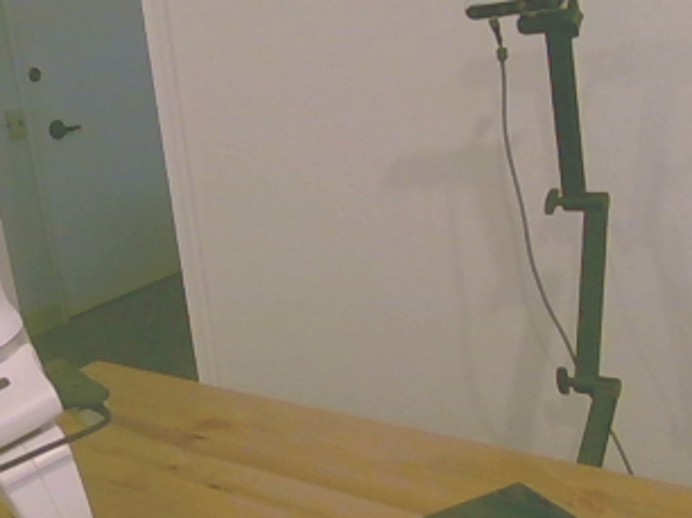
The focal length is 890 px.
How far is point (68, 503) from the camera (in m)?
0.553
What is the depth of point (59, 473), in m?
0.551
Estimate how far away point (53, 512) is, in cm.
54.9
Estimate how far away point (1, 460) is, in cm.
54.4
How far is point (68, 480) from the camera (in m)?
0.553
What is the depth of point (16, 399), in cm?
55.5
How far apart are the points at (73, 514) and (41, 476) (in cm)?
3.3
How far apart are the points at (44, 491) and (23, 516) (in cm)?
1.9
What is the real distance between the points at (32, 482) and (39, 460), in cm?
1.4
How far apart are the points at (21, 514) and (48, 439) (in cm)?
4.7
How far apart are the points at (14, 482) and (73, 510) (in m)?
0.042
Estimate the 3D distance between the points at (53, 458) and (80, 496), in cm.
3.1
